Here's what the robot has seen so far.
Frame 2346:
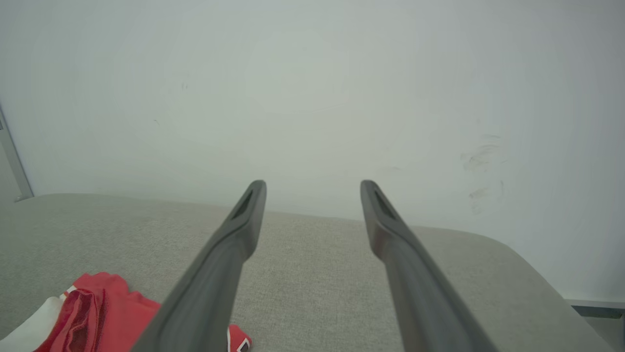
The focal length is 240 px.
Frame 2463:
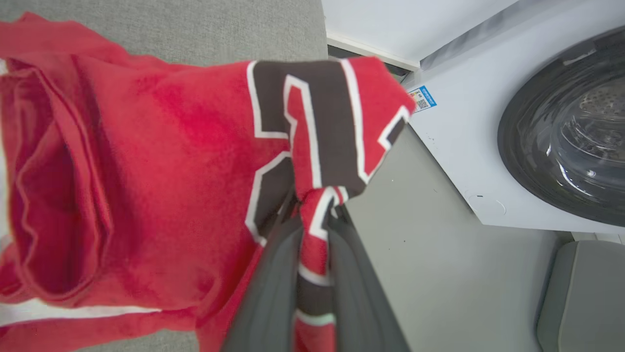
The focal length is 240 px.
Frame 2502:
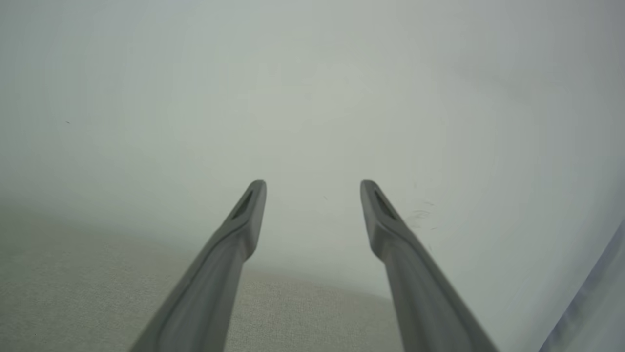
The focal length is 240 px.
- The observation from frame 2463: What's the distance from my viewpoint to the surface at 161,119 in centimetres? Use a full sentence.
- From the lens, the surface at 161,119 is about 12.1 centimeters away.
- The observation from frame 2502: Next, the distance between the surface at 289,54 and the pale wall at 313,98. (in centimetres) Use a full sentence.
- The vector from the surface at 289,54 to the pale wall at 313,98 has a length of 10.0 centimeters.
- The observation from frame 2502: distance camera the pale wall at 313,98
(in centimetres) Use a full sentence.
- The camera is separated from the pale wall at 313,98 by 50.6 centimeters.
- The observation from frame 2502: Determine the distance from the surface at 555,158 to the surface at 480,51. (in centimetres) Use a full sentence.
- As the crow flies, the surface at 555,158 to the surface at 480,51 is 29.8 centimeters.
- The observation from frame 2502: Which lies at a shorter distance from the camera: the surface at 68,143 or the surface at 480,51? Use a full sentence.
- Weighing the surface at 68,143 against the surface at 480,51 for camera distance, the nearer is the surface at 480,51.
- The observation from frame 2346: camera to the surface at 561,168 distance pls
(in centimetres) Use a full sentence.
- Seen from the camera, the surface at 561,168 lies at a depth of 52.7 centimeters.
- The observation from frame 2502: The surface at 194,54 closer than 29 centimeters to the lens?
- No.
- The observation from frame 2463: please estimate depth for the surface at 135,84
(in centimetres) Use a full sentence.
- The z-distance from the camera to the surface at 135,84 is 12.4 centimeters.
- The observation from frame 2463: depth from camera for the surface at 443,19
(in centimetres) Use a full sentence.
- Looking through the camera, the surface at 443,19 is about 55.8 centimeters away.
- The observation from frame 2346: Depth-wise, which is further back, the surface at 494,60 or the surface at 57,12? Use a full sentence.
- Between the surface at 57,12 and the surface at 494,60, the one that lies farther from the camera is the surface at 57,12.
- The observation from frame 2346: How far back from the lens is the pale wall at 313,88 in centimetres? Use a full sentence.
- The range from the camera to the pale wall at 313,88 is 56.4 centimeters.
